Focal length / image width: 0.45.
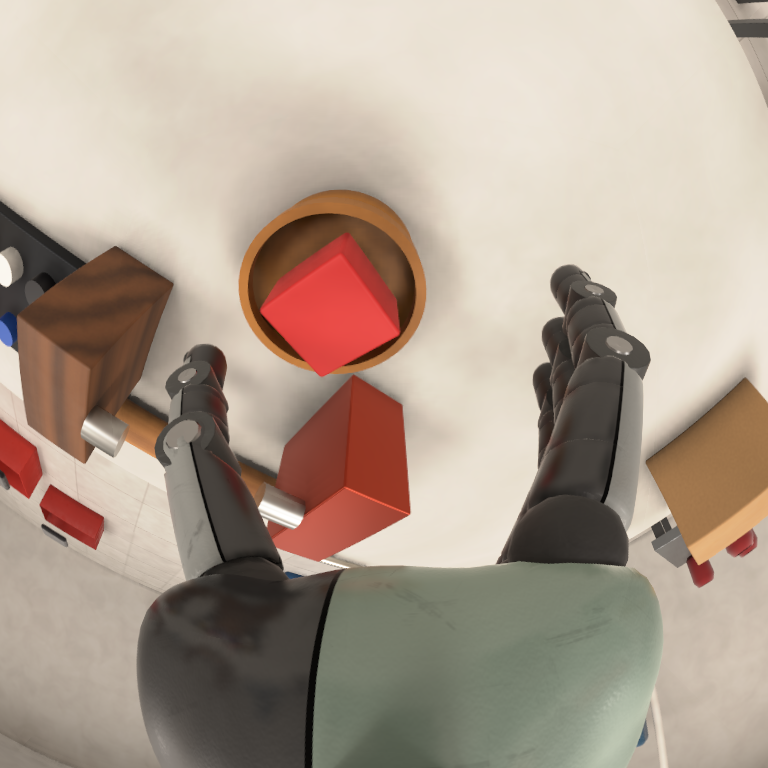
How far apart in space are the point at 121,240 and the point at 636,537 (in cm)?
411.0

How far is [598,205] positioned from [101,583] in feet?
19.738

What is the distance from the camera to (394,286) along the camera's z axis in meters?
0.212

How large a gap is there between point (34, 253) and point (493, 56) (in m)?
0.413

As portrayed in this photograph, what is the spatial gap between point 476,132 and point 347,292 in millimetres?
152

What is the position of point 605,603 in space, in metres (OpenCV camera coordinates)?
(0.024, 0.024, 0.027)

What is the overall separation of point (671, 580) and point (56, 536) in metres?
5.591

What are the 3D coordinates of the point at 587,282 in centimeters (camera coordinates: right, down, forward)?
(6.7, -3.4, 9.8)

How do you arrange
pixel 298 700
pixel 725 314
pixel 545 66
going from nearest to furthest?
1. pixel 298 700
2. pixel 545 66
3. pixel 725 314

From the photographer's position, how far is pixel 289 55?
0.145 metres

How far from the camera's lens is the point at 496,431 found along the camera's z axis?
363 millimetres

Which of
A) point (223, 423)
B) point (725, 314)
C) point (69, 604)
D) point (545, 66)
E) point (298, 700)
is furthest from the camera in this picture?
point (69, 604)

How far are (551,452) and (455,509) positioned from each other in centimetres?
45.1

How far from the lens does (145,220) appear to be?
0.685 feet

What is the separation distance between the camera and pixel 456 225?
8.94 inches

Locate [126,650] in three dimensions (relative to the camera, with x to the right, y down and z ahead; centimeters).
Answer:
(-358.4, 371.0, 284.3)

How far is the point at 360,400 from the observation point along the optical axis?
0.289 m

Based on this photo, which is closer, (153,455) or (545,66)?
(545,66)

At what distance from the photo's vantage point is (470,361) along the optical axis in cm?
30.4

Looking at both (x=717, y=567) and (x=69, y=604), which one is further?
(x=69, y=604)

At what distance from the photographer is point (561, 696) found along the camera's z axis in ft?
0.066

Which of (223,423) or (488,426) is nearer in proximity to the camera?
(223,423)

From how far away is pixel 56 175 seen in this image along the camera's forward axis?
0.164 metres
